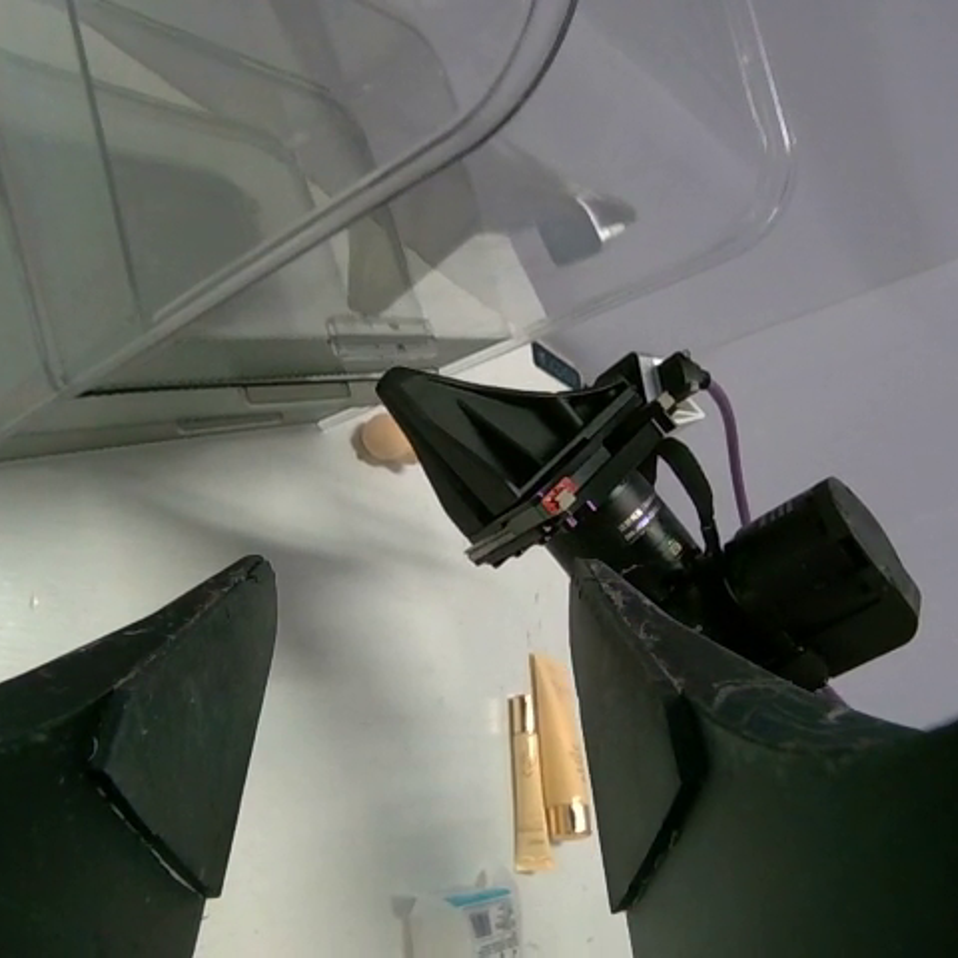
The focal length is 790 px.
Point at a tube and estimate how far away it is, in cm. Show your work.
Location: (567, 799)
Opposite edges: (551, 659), (571, 839)
Size in the image = √((571 - 551)² + (839 - 659)²) = 181 px
Physical size ≈ 14.3 cm
Distance = focal length · physical size / size in the image = 790 · 14.3 / 181 = 62.4 cm
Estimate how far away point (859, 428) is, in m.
0.773
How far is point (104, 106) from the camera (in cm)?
24.2
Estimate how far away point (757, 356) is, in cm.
85.2
